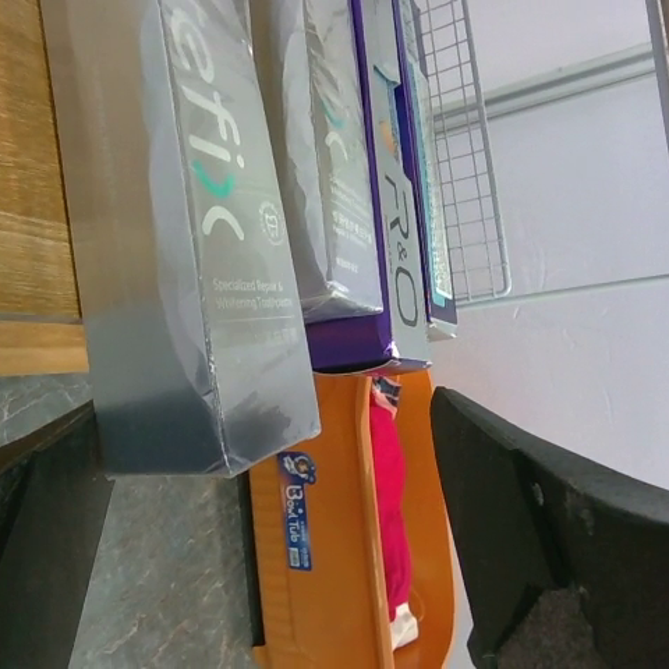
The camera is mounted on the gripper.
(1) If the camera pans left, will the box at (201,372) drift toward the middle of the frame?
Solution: yes
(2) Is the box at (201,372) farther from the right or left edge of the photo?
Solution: right
